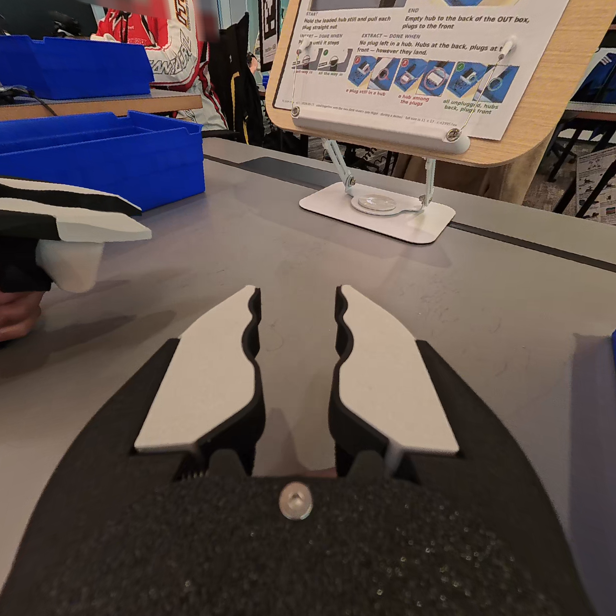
Operator: Find which of the spot at column 394, row 287 and the spot at column 87, row 243 lies farther from the camera. Use a full sentence.
Robot: Given the spot at column 394, row 287 and the spot at column 87, row 243, the farther one from the lens is the spot at column 394, row 287.
Operator: Judging by depth only, is the spot at column 8, row 29 nearer to the viewer than the spot at column 290, row 23?
Robot: No.
Operator: Which is the more faraway one, the spot at column 482, row 382 or the spot at column 10, row 169? Use a full sentence.
Robot: Looking at the spot at column 482, row 382 and the spot at column 10, row 169, the one further back is the spot at column 10, row 169.
Operator: Please verify whether the lens is less than 370 mm from the spot at column 539, row 472.
Robot: Yes.
